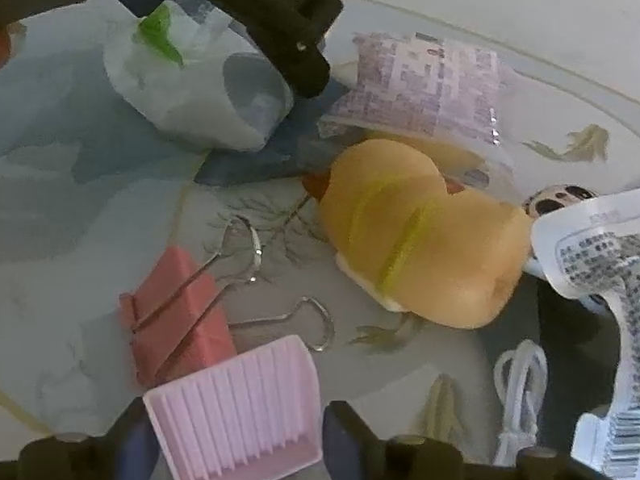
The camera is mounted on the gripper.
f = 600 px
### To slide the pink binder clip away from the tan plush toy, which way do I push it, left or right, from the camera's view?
Left

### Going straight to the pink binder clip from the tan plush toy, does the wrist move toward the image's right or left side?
Left

